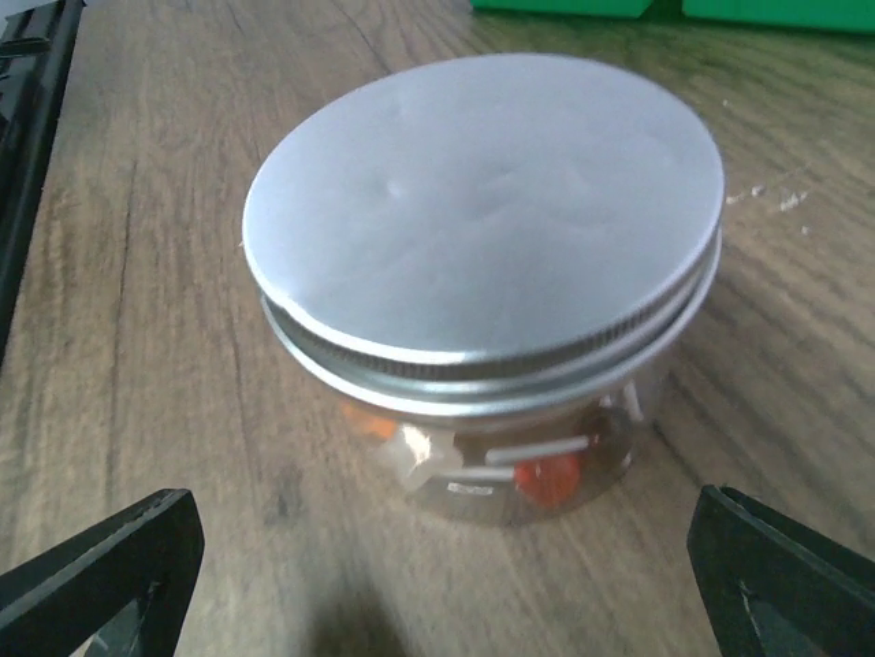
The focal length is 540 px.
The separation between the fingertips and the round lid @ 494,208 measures 5 cm.
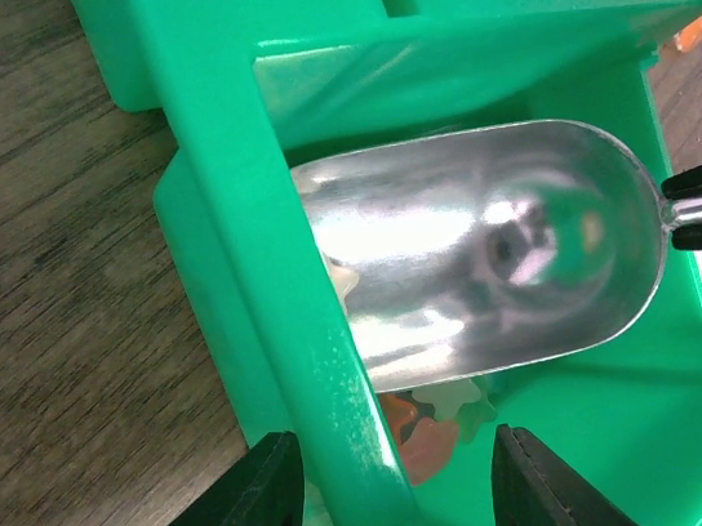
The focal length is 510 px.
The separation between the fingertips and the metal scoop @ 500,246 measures 6 cm.
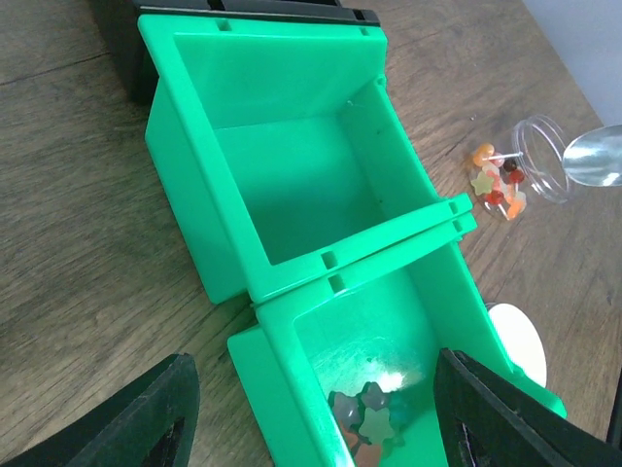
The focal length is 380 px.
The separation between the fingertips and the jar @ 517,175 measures 36 cm.
